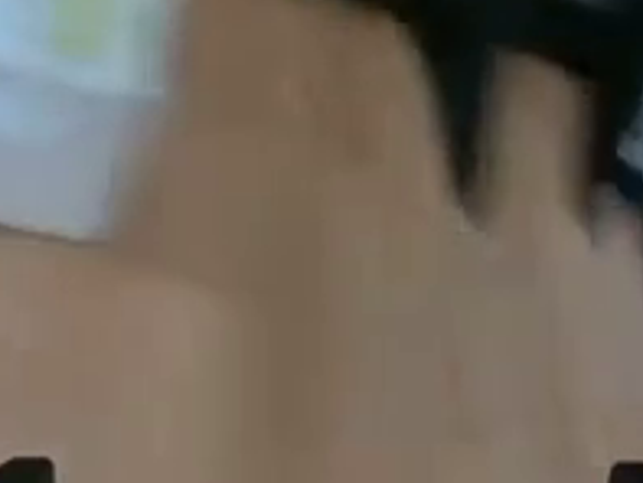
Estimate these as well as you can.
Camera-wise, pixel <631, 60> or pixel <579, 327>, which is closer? pixel <631, 60>
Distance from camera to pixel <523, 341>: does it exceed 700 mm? no
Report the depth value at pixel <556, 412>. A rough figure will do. 475 mm
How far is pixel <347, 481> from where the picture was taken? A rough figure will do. 400 mm
